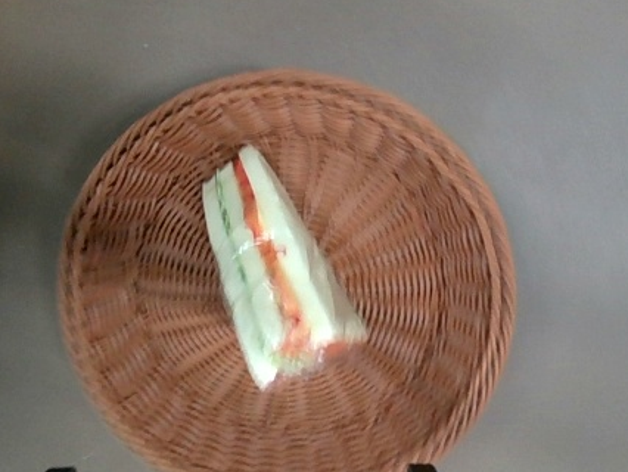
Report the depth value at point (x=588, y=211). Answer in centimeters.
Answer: 39.9 centimeters
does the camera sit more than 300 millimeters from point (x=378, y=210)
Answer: Yes
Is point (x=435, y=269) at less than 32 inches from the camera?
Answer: Yes
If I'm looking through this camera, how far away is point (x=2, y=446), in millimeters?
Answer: 449 millimeters
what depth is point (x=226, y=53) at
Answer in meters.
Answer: 0.388 meters
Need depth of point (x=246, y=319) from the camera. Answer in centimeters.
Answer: 30.1 centimeters
